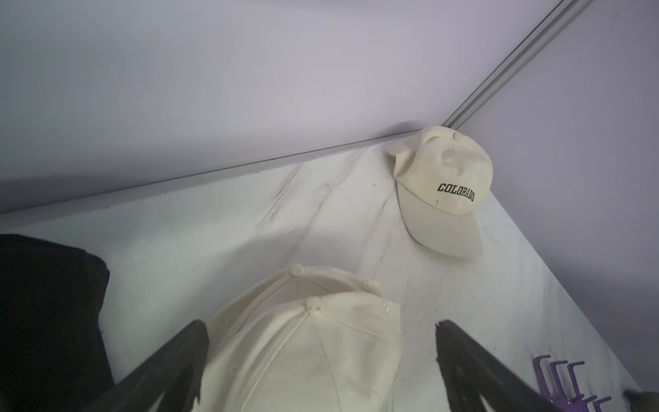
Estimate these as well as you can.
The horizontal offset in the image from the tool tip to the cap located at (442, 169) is 20.2 centimetres right.
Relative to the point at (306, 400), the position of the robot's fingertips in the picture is higher.
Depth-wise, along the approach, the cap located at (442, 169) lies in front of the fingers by 31.3 centimetres.
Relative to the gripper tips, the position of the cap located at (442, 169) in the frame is higher.
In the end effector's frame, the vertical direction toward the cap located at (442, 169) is down.
